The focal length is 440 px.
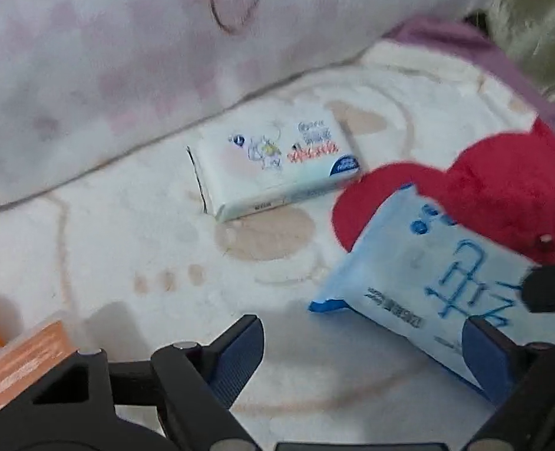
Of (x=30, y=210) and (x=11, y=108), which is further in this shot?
(x=30, y=210)

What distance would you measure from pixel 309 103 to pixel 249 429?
191mm

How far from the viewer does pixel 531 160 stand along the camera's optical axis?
0.807ft

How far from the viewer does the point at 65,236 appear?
21.2cm

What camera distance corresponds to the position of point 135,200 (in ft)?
0.743

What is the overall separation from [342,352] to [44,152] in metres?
0.185

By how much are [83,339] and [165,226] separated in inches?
2.77

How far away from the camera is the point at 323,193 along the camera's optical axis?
0.233m

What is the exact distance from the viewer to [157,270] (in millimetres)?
207

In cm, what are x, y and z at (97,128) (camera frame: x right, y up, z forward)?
(-10.2, 5.2, 22.7)

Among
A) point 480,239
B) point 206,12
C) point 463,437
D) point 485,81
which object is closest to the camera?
point 463,437

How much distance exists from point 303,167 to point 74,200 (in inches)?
4.98

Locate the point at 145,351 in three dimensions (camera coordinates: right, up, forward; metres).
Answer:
(-0.060, -0.055, 0.185)

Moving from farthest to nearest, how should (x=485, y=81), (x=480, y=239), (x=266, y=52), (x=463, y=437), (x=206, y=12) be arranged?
(x=485, y=81)
(x=266, y=52)
(x=206, y=12)
(x=480, y=239)
(x=463, y=437)

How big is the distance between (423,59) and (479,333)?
23.4 centimetres

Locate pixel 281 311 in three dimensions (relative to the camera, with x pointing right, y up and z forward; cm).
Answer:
(0.1, -3.9, 19.8)

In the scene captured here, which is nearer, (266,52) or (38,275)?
(38,275)

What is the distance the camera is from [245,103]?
266 millimetres

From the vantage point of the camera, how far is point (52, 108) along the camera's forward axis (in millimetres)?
207

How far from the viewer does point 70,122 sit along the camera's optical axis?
216mm

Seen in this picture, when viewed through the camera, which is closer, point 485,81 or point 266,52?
point 266,52

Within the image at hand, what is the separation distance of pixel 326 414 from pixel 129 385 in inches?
4.25

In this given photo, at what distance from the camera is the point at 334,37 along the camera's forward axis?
267 millimetres
